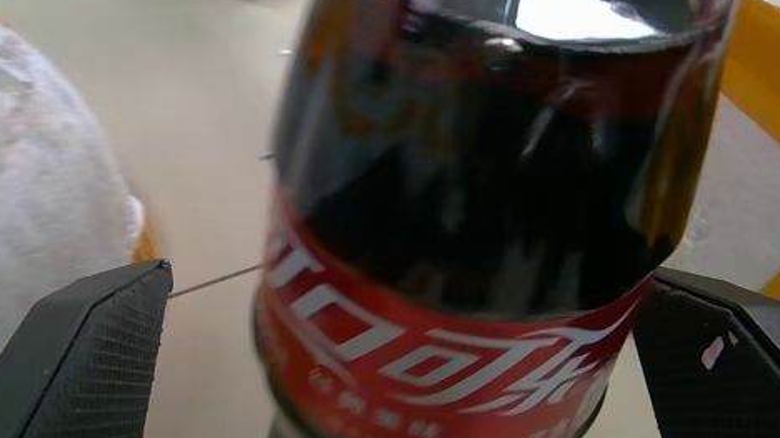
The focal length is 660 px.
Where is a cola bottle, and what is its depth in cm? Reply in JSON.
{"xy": [459, 292], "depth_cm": 7.0}
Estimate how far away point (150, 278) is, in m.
0.092
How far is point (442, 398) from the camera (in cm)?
7.9
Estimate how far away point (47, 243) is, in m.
0.115
